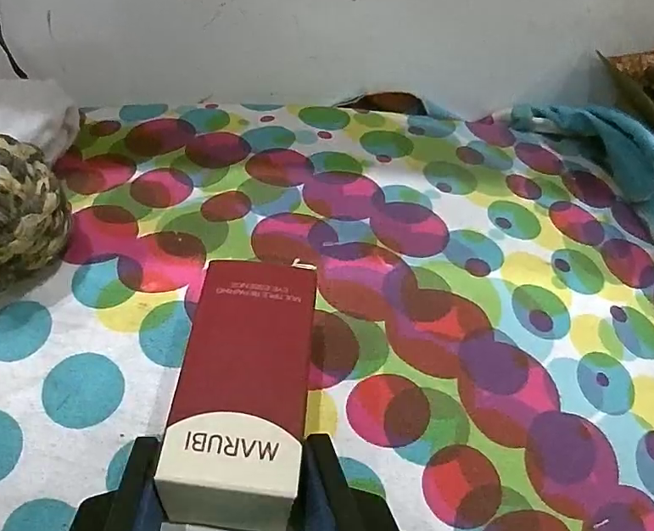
Estimate how far from the lens the surface at [209, 140] is.
A) 21.9 centimeters B) 32.0 centimeters

A) 21.9 centimeters

Along the camera's depth axis, how much farther is the surface at [87, 164] than the surface at [387, 338]?
A) 9.9 centimeters B) 2.3 centimeters C) 4.7 centimeters D) 1.1 centimeters

C) 4.7 centimeters

Less than 6 centimeters between the lens and the surface at [302, 487]?
A) No B) Yes

A) No

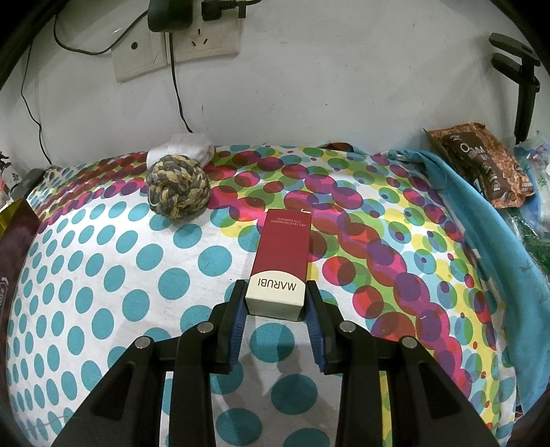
Estimate how far from the lens the surface at [413, 183] is.
A) 42.9 centimeters B) 20.3 centimeters

B) 20.3 centimeters

Less than 34 centimeters between the lens and the surface at [205, 227]?
A) No B) Yes

B) Yes

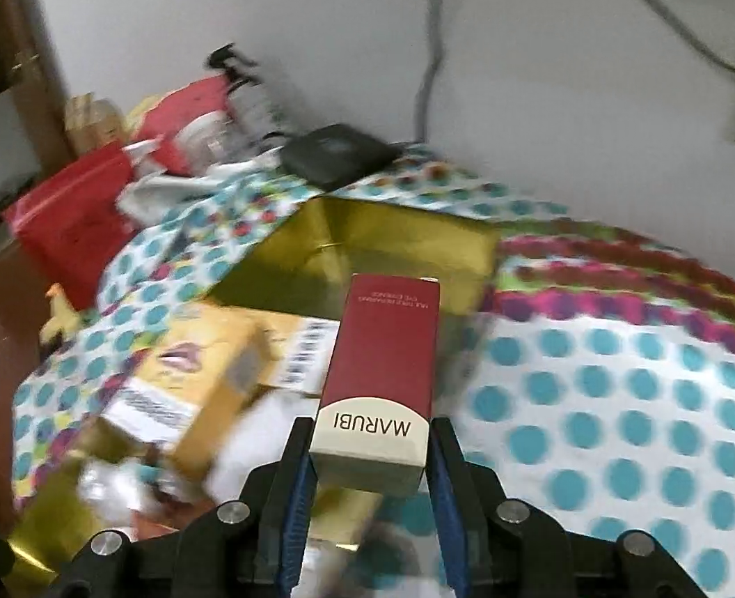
Estimate how far from the lens the surface at [263, 543] is.
A) 11.1 centimeters B) 6.9 centimeters

B) 6.9 centimeters

Less than 60 centimeters between the lens and the surface at [514, 329]?
A) No B) Yes

B) Yes

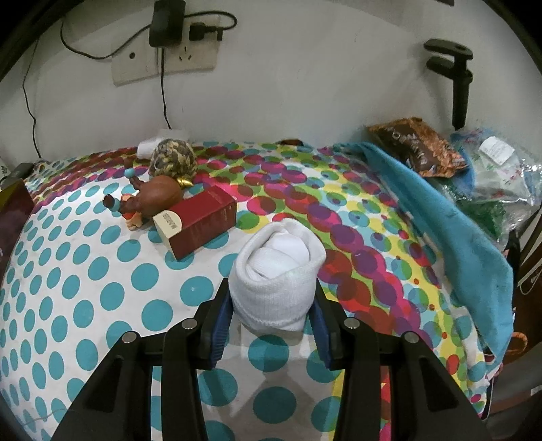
Estimate how far from the lens the surface at [142, 185] is.
A) 33.6 centimeters B) 15.4 centimeters

B) 15.4 centimeters

Less than 10 centimeters between the lens and the surface at [207, 122]?
A) No B) Yes

A) No

